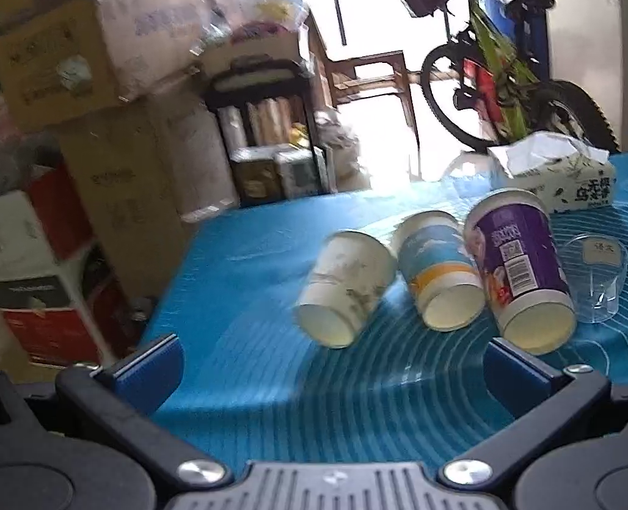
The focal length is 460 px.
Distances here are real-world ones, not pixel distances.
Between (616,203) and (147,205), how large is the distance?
761 millimetres

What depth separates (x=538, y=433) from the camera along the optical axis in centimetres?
6.8

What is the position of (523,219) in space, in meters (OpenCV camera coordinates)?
(0.157, -0.025, 0.317)

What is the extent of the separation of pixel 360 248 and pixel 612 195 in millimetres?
294

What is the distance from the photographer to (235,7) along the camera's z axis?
0.743m

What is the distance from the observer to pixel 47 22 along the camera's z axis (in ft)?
1.850

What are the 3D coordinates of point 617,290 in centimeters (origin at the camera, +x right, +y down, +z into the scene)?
(22.2, 2.9, 28.1)

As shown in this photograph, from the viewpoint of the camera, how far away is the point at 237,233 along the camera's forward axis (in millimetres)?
543

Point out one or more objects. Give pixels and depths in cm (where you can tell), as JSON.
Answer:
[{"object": "blue-and-orange cup", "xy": [437, 269], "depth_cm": 32.3}, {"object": "clear plastic cup", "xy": [597, 279]}, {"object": "taller purple cup", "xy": [517, 269], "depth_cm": 28.5}, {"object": "white cup", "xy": [346, 286], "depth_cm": 33.4}]

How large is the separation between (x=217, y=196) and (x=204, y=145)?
0.372ft

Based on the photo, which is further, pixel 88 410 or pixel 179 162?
pixel 179 162

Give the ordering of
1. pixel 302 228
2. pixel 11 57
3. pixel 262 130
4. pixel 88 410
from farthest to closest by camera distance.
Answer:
1. pixel 262 130
2. pixel 11 57
3. pixel 302 228
4. pixel 88 410

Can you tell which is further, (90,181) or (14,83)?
(90,181)

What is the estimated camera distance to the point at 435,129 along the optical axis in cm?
189.0

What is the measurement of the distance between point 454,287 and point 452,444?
0.111 metres

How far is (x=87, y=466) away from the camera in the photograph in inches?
2.27

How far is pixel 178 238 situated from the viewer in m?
0.850

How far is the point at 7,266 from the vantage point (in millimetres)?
880
